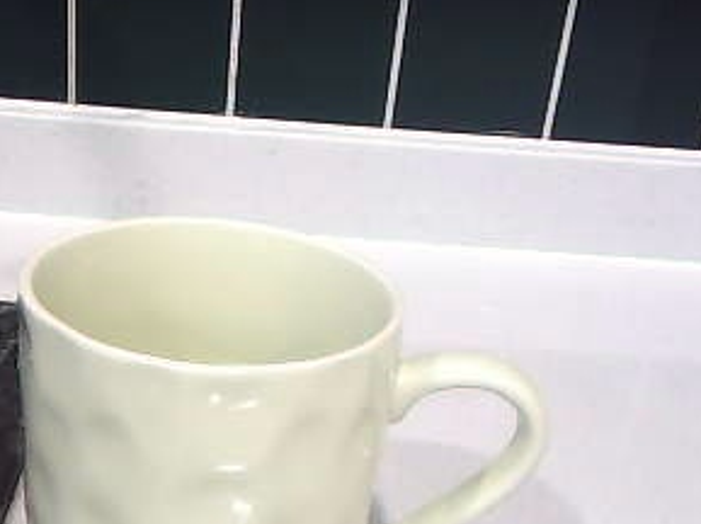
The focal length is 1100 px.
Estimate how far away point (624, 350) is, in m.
0.464
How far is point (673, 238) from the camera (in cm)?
54.8
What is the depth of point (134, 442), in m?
0.236
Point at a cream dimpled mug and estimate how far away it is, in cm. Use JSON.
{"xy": [209, 454], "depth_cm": 23.7}
